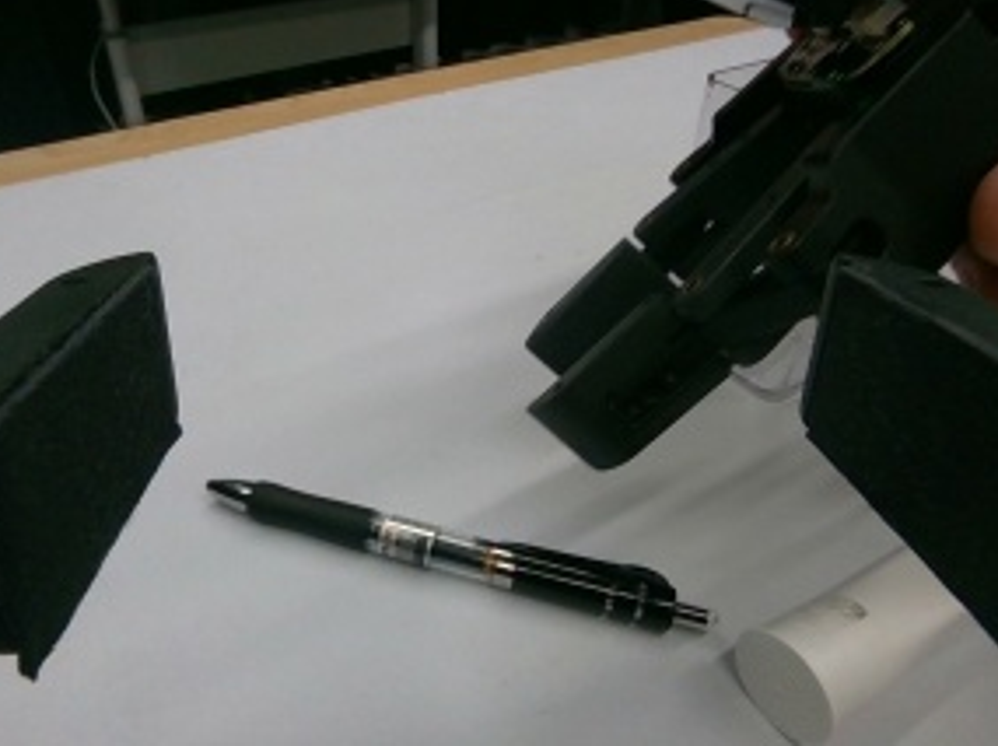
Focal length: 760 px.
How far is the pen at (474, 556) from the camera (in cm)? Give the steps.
Real span ≈ 15.1 cm
Opposite edges: (207, 490), (713, 616)
Span in pixels = √((713 − 207)² + (616 − 490)²) = 521 px
Depth = focal length × real span ÷ span in pixels = 760 × 15.1 ÷ 521 = 22.0 cm
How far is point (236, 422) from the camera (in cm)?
27.1
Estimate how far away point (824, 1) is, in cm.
14.6
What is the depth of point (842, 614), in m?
0.181
